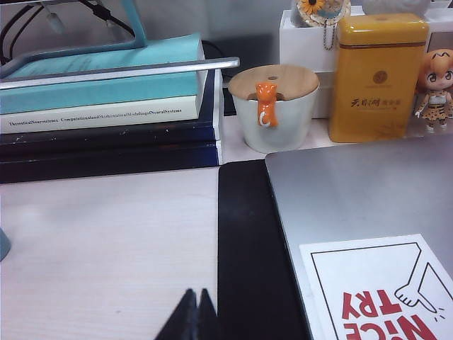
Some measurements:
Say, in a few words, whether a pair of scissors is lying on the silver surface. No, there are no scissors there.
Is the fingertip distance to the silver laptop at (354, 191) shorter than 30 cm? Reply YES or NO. YES
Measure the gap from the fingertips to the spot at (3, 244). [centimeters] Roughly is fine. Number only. 28
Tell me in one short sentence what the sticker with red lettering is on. The sticker is on a flat silver surface that looks like a closed laptop.
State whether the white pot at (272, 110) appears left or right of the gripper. right
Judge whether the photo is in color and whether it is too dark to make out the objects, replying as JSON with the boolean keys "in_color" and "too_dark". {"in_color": true, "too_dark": false}
